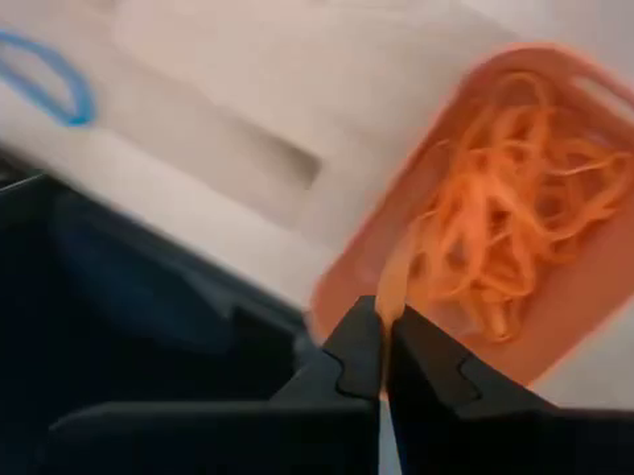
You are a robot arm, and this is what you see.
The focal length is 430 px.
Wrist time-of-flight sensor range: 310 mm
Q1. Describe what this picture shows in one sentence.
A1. A blurry view shows a dark gripper with an orange strip at its tips, in front of an orange basket of tangled orange bands on a pale surface, with a blue loop at the upper left and a dark container at the lower left.

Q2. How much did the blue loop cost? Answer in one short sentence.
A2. I can't tell its price from the photo.

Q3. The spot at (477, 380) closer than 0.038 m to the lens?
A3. No.

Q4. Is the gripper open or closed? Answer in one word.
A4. Closed

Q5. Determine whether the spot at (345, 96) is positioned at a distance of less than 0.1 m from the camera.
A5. No.

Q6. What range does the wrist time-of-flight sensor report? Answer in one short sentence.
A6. The sensor reports 310 mm.

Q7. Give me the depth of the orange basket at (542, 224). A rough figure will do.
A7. 0.19 m.

